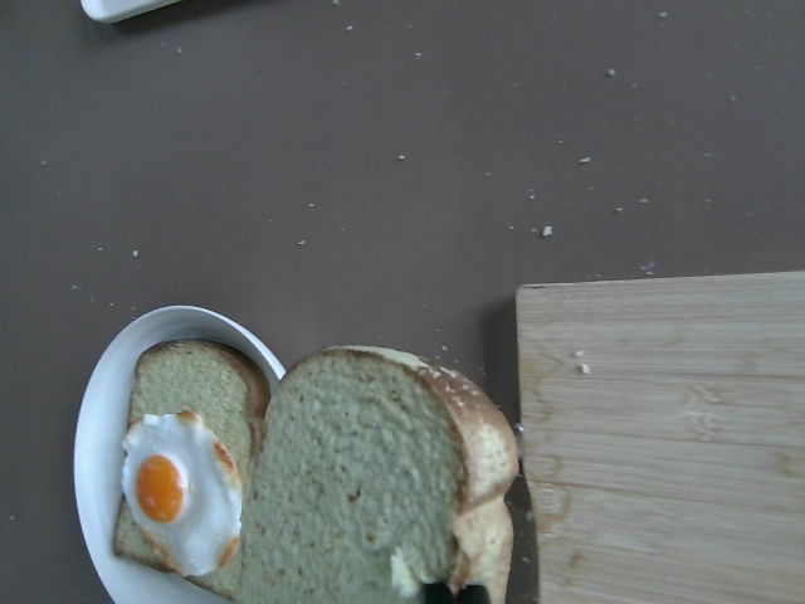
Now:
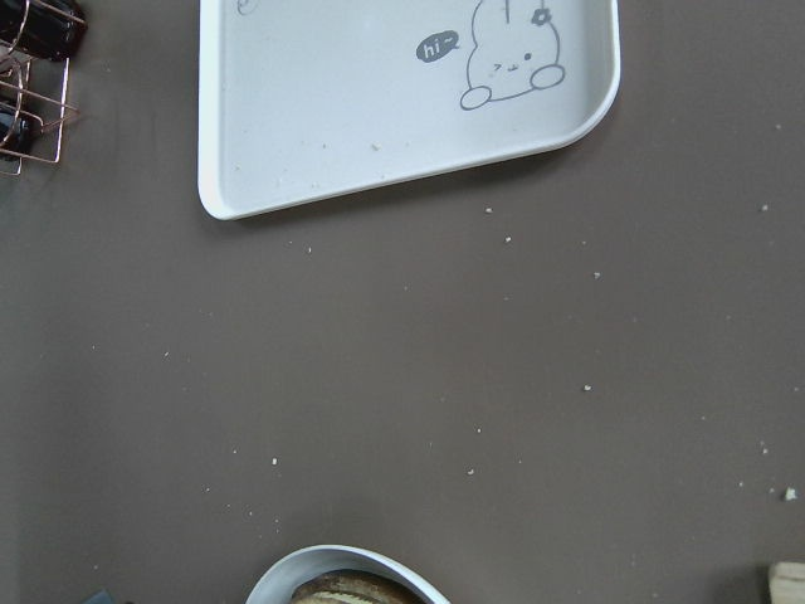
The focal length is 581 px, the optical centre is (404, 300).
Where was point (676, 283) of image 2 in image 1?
[480, 58]
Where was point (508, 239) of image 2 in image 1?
[351, 28]
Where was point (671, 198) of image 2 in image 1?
out of view
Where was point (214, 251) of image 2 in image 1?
[94, 57]
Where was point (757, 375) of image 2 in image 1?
[533, 133]
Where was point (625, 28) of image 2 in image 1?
out of view
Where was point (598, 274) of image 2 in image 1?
[418, 54]
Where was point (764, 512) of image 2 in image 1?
[524, 249]
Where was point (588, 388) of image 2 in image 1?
[402, 157]
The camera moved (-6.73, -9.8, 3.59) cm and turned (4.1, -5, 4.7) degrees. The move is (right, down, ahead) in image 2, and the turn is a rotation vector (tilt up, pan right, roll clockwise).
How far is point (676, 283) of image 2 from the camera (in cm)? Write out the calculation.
Match in image 1: (480, 58)
Lens distortion: small
With the camera's turn undone = (480, 58) rotated by (-4.1, 5, -4.7) degrees = (511, 95)
Parallax in y = 95 - 283 = -188 px
Pixels from centre = 95 - 300 = -205 px
Depth = (focal length * move down - pixels from centre * move ahead) / parallax = (581 * (-9.8) - (-205) * 3.59) / (-188) = (-5693.8 - (-735.95)) / (-188) = -4957.85 / (-188) = 26.4 cm
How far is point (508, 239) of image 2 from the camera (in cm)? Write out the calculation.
Match in image 1: (351, 28)
Lens distortion: small
With the camera's turn undone = (351, 28) rotated by (-4.1, 5, -4.7) degrees = (383, 81)
Parallax in y = 81 - 239 = -158 px
Pixels from centre = 81 - 300 = -219 px
Depth = (focal length * move down - pixels from centre * move ahead) / parallax = (581 * (-9.8) - (-219) * 3.59) / (-158) = (-5693.8 - (-786.21)) / (-158) = -4907.59 / (-158) = 31.1 cm
